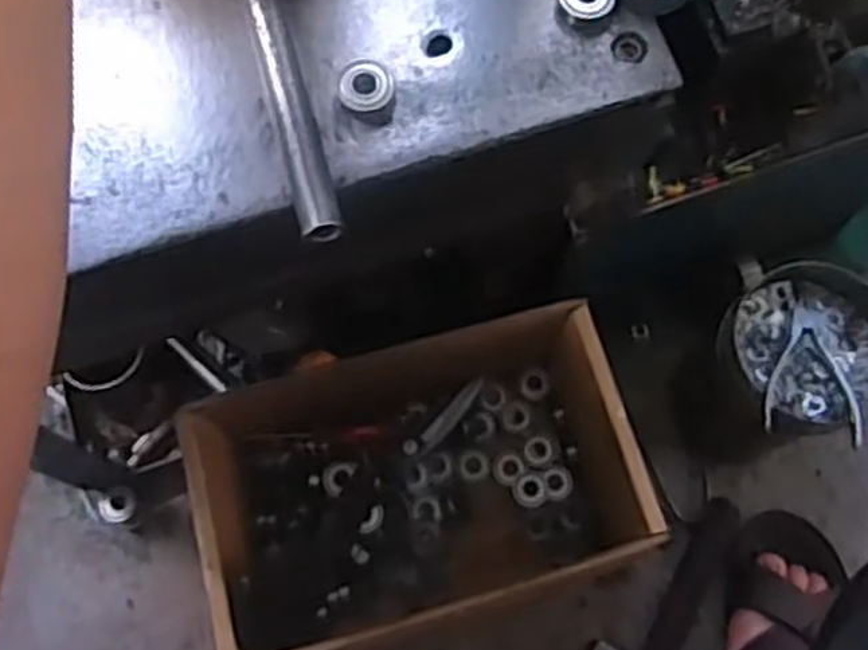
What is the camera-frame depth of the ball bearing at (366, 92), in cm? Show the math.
Edge pixels: (366, 60), (366, 123)
Real size parallel to the image plane ~ 3.3 cm
Size in pixels = 123 - 60 = 63 px
Focal length ~ 970 px
Distance from the camera = focal length * real size / size in pixels = 970 * 3.3 / 63 = 50.8 cm
